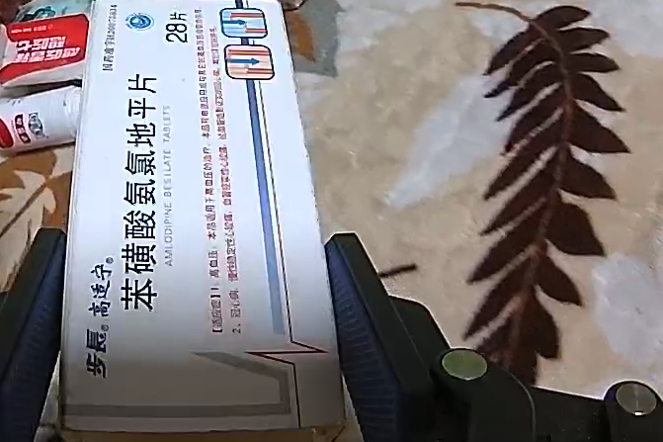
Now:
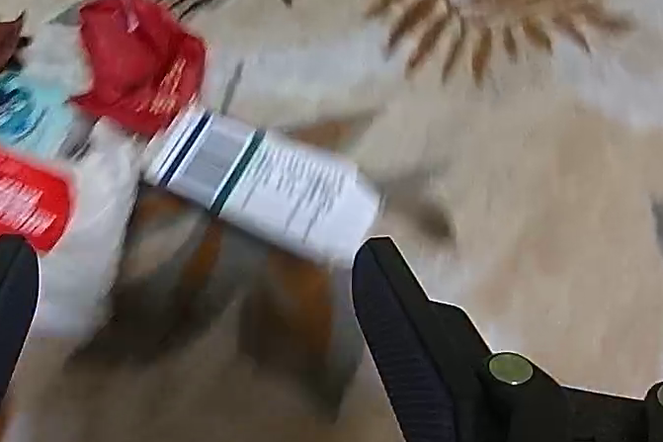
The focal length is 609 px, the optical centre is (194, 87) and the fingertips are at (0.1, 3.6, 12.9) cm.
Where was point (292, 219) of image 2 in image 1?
out of view
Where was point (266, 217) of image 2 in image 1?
out of view
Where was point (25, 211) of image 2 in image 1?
[58, 46]
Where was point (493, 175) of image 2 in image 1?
out of view
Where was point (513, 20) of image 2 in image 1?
out of view
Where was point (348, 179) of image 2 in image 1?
out of view
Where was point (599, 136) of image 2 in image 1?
out of view
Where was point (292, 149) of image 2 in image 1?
out of view
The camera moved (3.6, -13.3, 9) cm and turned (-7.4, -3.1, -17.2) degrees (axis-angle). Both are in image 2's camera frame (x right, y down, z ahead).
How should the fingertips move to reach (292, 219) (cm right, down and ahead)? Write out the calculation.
Match in image 1: out of view, so can't triangulate
Depth: about 20.7 cm
Right of the camera = (x - centre x) * depth / focal length = (292 - 194) * 20.7 / 609 = 3.3 cm
Down from the camera = (y - centre y) * depth / focal length = (219 - 87) * 20.7 / 609 = 4.5 cm
From the fingertips = (right, down, depth) - fingertips = (3.3, 4.5, 20.7) - (0.1, 3.6, 12.9) = (3.2, 0.9, 7.8) cm
Is that point where the fingertips would close? no
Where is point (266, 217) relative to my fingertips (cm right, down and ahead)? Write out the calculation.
Match in image 1: out of view, so can't triangulate
Depth: about 21.1 cm
Right of the camera = (x - centre x) * depth / focal length = (266 - 194) * 21.1 / 609 = 2.5 cm
Down from the camera = (y - centre y) * depth / focal length = (217 - 87) * 21.1 / 609 = 4.5 cm
From the fingertips = (right, down, depth) - fingertips = (2.5, 4.5, 21.1) - (0.1, 3.6, 12.9) = (2.4, 0.9, 8.2) cm
Is that point where the fingertips would close? no
